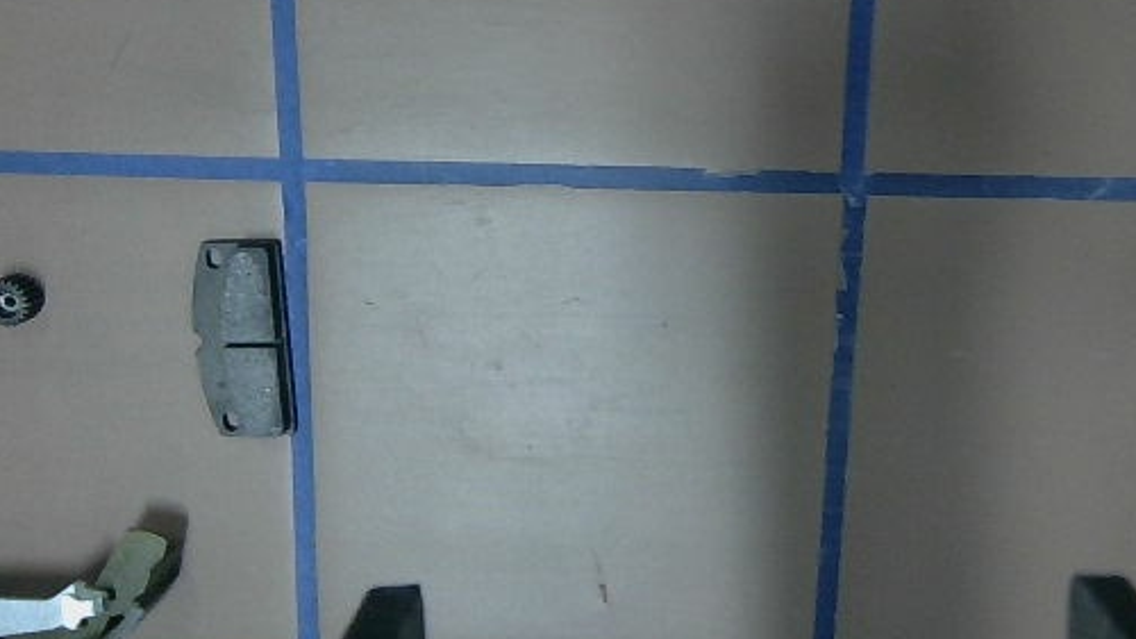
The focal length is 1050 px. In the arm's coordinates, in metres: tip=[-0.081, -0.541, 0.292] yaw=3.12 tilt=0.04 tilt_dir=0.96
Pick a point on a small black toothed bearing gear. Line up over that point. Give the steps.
Small black toothed bearing gear: pixel (12, 299)
Where the gripper would land: (706, 258)
Offset right in the image: about -0.303 m
Offset up in the image: about -0.013 m
Image right, in the arm's axes = (cos(yaw), sin(yaw)) = (cos(3.12), sin(3.12)) = (-1.000, 0.022)
Image up, in the arm's axes = (-sin(yaw), cos(yaw)) = (-0.022, -1.000)
Move = offset right * image right + offset up * image up = -0.303 * (-1.000, 0.022) + (-0.013) * (-0.022, -1.000) = (0.303, 0.006) m
New position = tip + move = (-0.081, -0.541) + (0.303, 0.006) = (0.222, -0.535) m
Distance to move = sqrt(0.303^2 + 0.006^2) = 0.303 m
Already lined up (within 0.02 m)? 0.303 >= 0.02, so no
